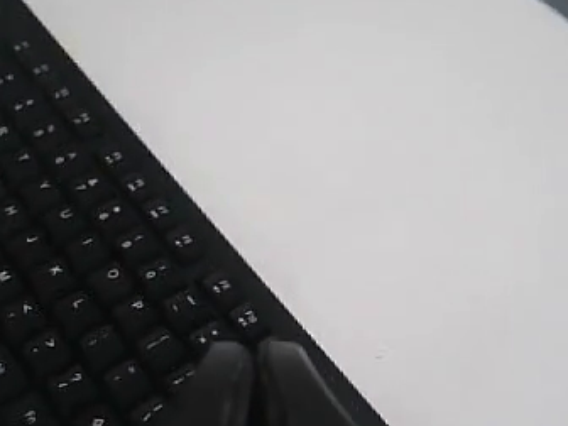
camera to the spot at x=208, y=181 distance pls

426 mm.

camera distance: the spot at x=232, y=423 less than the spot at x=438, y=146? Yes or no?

yes

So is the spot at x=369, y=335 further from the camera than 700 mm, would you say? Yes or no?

no

